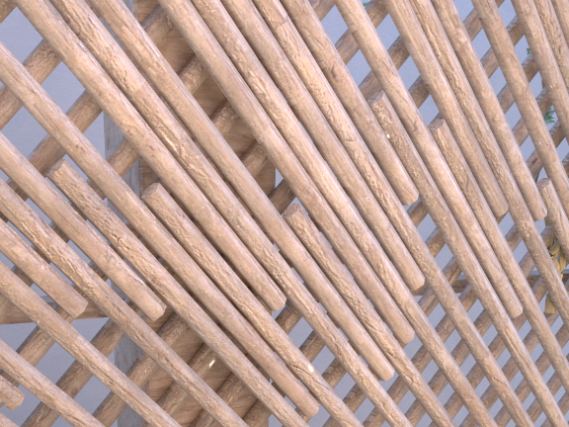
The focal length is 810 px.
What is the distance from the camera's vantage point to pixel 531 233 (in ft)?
5.63

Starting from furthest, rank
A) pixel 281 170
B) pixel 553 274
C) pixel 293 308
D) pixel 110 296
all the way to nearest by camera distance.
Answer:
pixel 553 274 → pixel 293 308 → pixel 281 170 → pixel 110 296

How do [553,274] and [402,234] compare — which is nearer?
[402,234]

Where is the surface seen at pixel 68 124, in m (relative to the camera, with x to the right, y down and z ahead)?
(-0.28, -0.11, 1.17)

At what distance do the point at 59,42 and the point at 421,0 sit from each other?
616 mm

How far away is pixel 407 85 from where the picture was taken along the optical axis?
331 centimetres

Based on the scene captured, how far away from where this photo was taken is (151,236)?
124cm

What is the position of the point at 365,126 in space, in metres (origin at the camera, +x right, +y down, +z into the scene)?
(0.13, -0.13, 1.45)

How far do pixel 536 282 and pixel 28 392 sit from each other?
169cm

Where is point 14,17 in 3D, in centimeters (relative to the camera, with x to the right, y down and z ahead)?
(-77, -52, 265)

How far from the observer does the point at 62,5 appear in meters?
1.17

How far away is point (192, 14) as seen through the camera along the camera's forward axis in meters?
1.26

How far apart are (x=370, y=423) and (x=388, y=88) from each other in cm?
60

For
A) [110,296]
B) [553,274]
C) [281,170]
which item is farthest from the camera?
[553,274]

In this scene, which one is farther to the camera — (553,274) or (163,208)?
(553,274)

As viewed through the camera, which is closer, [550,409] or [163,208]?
[163,208]

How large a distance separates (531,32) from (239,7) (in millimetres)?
621

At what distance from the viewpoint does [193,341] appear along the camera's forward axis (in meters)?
1.39

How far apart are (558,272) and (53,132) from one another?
3.73 feet

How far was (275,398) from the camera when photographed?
138 cm

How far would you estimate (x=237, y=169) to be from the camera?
4.31 feet

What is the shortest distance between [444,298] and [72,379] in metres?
0.73

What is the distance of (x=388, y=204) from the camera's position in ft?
4.91
